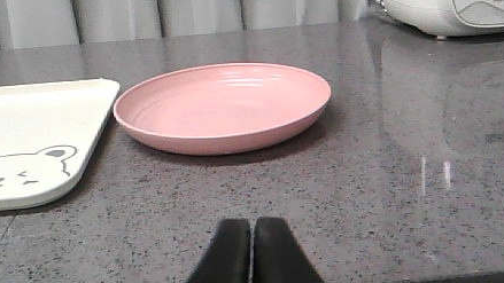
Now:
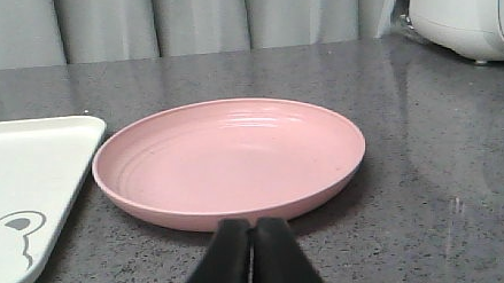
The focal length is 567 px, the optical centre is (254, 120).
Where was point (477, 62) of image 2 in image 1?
[437, 37]
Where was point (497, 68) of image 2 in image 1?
[455, 42]
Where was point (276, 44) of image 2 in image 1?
[266, 26]
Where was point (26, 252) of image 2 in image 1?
[65, 170]
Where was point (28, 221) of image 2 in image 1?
[63, 151]
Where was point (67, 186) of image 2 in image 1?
[92, 128]
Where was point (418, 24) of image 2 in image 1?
[389, 6]
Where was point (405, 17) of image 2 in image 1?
[380, 2]
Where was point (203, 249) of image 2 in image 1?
[202, 166]
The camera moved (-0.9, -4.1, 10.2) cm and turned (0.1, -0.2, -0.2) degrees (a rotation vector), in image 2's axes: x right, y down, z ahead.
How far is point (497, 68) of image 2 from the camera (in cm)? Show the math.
Match in image 1: (455, 42)
Lens distortion: small
With the camera's turn undone = (455, 42) rotated by (-0.1, 0.2, 0.2) degrees = (457, 44)
Disparity in x = 457 − 497 = -40 px
Pixels from centre = 457 − 254 = 203 px
Depth = (focal length × move right − pixels from centre × move ahead) ÷ disparity = (567 × (-0.9) − 203 × 10.2) ÷ (-40) = (-510.3 − 2070.6) ÷ (-40) = -2580.9 ÷ (-40) = 64.5 cm
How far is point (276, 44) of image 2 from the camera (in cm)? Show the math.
Match in image 1: (266, 26)
Lens distortion: small
With the camera's turn undone = (266, 26) rotated by (-0.1, 0.2, 0.2) degrees = (268, 27)
Disparity in y = 27 − 44 = -17 px
Pixels from centre = 27 − 120 = -93 px
Depth = (focal length × move down − pixels from centre × move ahead) ÷ disparity = (567 × (-4.1) − (-93) × 10.2) ÷ (-17) = (-2324.7 − (-948.6)) ÷ (-17) = -1376.1 ÷ (-17) = 80.9 cm
